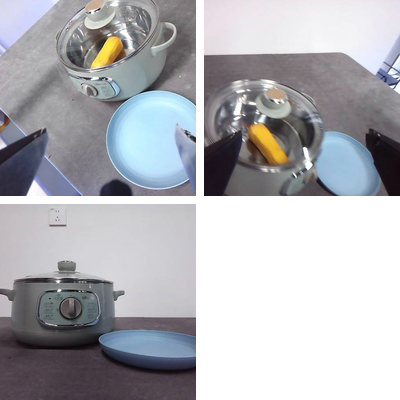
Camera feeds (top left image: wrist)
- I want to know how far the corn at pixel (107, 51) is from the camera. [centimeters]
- around 44.4 cm
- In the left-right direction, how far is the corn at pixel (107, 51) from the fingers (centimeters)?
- 1.2 cm left
